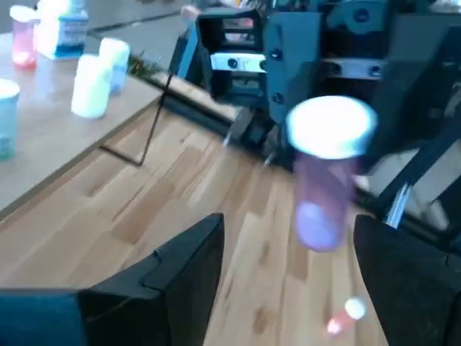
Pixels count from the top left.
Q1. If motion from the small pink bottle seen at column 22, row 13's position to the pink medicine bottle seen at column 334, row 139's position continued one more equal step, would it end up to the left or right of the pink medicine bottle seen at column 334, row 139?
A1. Right

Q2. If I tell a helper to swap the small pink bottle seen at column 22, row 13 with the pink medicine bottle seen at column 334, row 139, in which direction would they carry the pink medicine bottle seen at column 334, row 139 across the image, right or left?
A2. Left

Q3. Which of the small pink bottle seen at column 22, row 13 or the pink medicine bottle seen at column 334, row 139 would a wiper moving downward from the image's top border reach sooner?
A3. The small pink bottle

